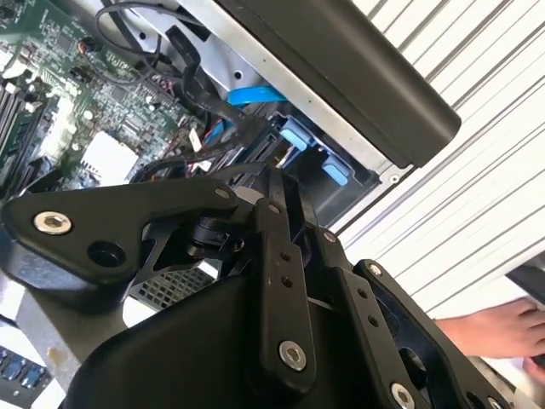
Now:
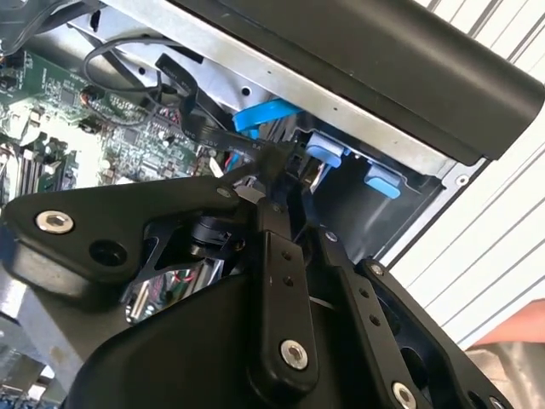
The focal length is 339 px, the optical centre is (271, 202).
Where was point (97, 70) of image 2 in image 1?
[102, 24]
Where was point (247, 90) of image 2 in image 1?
[239, 74]
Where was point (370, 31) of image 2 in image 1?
[346, 47]
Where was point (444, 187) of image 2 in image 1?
[381, 182]
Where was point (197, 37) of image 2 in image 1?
[213, 19]
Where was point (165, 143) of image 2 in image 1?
[151, 108]
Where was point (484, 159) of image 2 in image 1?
[412, 166]
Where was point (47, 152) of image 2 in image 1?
[30, 91]
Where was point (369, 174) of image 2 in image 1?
[326, 161]
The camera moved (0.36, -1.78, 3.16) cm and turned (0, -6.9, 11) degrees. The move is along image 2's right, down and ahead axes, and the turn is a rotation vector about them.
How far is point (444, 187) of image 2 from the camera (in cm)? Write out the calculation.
In image 1: (381, 182)
Lens distortion: small
Corrected for the turn = (381, 182) rotated by (0, 6.9, -11) degrees = (422, 155)
Parallax in y = 155 - 187 = -32 px
Pixels from centre = 155 - 202 = -47 px
Depth = (focal length · move down - pixels from centre · move ahead) / parallax = (339 · (-1.78) - (-47) · 3.16) / (-32) = (-603.42 - (-148.52)) / (-32) = -454.9 / (-32) = 14.2 cm
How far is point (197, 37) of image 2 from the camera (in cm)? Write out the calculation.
In image 1: (213, 19)
Lens distortion: small
Corrected for the turn = (213, 19) rotated by (0, 6.9, -11) degrees = (221, 33)
Parallax in x = 221 - 197 = 24 px
Pixels from centre = 221 - 271 = -50 px
Depth = (focal length · move right - pixels from centre · move ahead) / parallax = (339 · 0.36 - (-50) · 3.16) / 24 = (122.04 - (-158)) / 24 = 280.04 / 24 = 11.7 cm
